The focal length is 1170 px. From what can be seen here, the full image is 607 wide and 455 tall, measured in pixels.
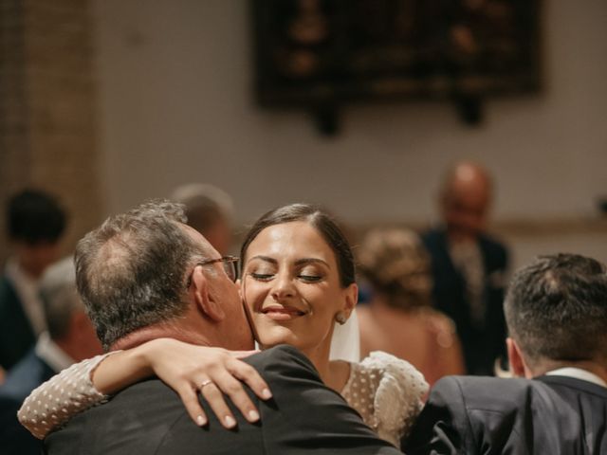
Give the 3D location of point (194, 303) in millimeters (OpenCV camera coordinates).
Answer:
(-227, 159, 2451)

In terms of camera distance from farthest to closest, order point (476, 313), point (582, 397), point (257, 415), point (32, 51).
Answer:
point (32, 51) > point (476, 313) > point (582, 397) > point (257, 415)

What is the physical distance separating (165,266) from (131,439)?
1.22 feet

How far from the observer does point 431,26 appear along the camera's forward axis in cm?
770

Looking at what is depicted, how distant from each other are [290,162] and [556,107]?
1.81 m

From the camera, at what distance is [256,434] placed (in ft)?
7.37

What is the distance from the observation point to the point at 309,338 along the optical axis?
111 inches

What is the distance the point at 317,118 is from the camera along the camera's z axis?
793 cm

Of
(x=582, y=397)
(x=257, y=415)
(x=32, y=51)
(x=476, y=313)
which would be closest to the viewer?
(x=257, y=415)

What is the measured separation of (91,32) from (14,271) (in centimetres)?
255

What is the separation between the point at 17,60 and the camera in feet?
24.0

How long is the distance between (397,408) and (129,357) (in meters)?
0.88

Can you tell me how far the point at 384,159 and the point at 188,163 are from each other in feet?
4.34

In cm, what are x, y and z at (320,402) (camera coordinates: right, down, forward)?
(3, 34, 231)

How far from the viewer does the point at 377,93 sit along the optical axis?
304 inches

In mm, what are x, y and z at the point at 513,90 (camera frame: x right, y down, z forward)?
(1383, -903, 7730)

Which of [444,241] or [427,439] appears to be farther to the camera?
[444,241]

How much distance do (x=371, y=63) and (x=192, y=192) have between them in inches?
106

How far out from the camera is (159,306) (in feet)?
7.98

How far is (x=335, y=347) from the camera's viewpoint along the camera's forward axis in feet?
10.3

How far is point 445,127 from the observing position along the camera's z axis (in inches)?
311

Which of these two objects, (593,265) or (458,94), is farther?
(458,94)

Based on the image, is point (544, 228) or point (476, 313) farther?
point (544, 228)
